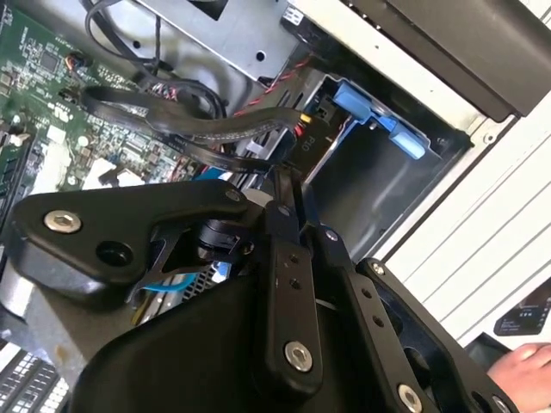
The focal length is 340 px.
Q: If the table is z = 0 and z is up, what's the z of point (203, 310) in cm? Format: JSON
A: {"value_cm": 24}
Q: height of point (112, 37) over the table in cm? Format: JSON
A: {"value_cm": 0}
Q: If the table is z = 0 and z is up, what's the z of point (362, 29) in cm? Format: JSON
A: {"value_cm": 16}
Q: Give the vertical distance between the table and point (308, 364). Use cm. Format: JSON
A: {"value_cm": 25}
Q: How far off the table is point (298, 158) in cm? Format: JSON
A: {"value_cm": 14}
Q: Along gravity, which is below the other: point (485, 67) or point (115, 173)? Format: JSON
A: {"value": "point (115, 173)"}
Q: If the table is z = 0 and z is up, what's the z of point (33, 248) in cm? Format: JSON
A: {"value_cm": 24}
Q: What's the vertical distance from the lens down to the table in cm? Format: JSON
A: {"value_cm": 30}
